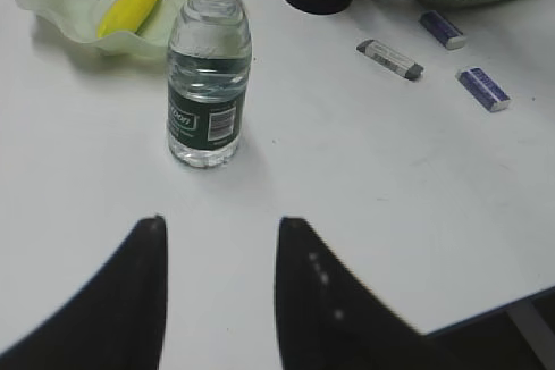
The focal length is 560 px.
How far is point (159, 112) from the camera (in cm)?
47.8
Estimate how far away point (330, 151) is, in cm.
45.8
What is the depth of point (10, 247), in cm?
38.5
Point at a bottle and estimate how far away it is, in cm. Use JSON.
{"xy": [209, 66], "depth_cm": 36.2}
